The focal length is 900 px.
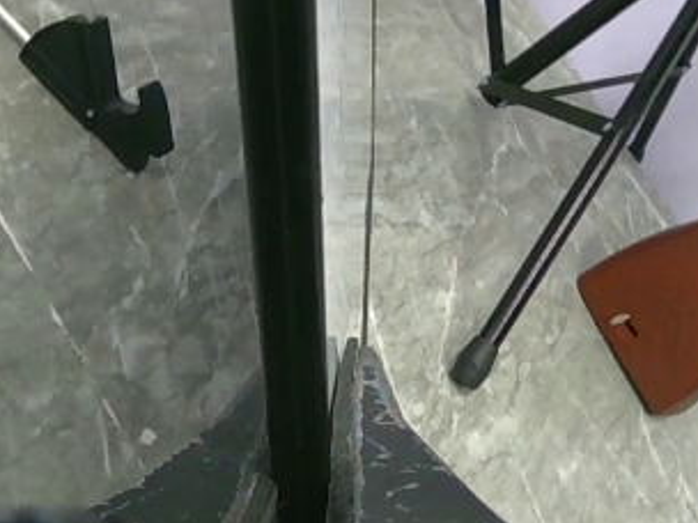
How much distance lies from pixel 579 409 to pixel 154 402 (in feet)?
0.94

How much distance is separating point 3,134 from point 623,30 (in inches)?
24.30

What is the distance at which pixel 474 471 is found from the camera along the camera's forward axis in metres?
0.45

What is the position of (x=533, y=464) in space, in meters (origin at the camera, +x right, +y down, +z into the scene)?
(0.099, 0.109, 0.481)

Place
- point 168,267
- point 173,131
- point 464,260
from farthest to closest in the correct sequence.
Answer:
point 464,260, point 173,131, point 168,267

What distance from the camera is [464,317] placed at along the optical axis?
19.90 inches

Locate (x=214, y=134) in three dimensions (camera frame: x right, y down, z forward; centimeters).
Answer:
(-6.6, -6.3, 44.5)

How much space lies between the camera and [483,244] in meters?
0.56

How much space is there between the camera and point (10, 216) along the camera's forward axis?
345mm

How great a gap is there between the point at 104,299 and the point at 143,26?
6.46 inches

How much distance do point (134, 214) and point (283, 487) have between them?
1.026 ft

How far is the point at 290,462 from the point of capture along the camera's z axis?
9.0 cm

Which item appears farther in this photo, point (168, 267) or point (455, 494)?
point (168, 267)

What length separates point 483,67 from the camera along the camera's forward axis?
2.236 feet

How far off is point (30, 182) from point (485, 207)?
1.011ft

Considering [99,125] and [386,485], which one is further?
[99,125]

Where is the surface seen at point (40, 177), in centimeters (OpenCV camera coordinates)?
(-12.5, -3.4, 36.4)

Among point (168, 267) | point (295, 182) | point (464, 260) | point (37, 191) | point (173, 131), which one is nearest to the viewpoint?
point (295, 182)

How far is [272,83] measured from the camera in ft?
0.24

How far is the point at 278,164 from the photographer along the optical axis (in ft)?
0.25

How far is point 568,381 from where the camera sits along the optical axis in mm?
543

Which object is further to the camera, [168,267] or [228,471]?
[168,267]
